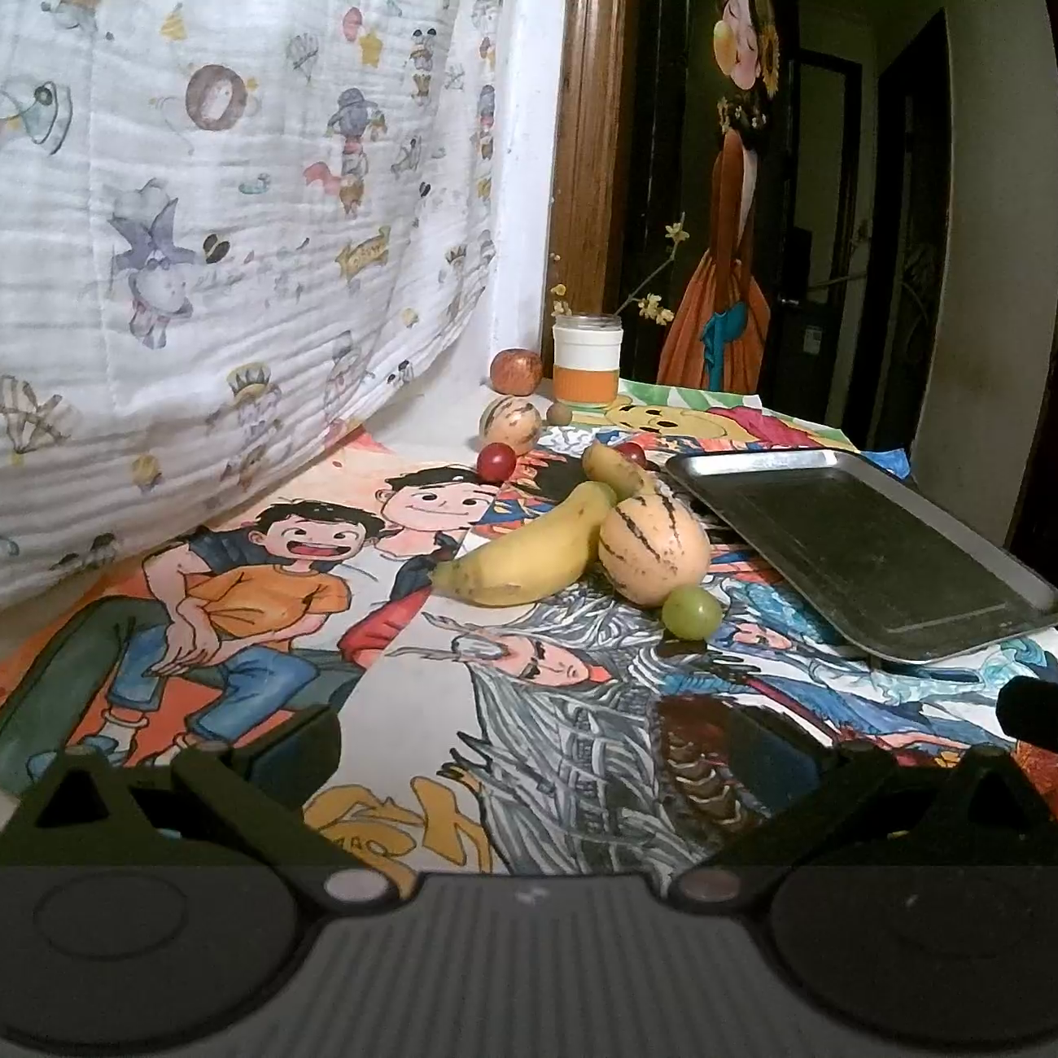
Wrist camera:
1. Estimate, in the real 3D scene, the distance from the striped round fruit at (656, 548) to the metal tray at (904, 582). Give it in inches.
about 7.8 inches
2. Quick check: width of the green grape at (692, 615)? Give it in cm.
about 2.6 centimetres
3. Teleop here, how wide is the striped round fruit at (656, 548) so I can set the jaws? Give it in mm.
about 49 millimetres
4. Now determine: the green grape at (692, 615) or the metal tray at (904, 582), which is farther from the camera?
the metal tray
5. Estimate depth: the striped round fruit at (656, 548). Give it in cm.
about 26.8 centimetres
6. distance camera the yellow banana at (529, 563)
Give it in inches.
about 10.9 inches
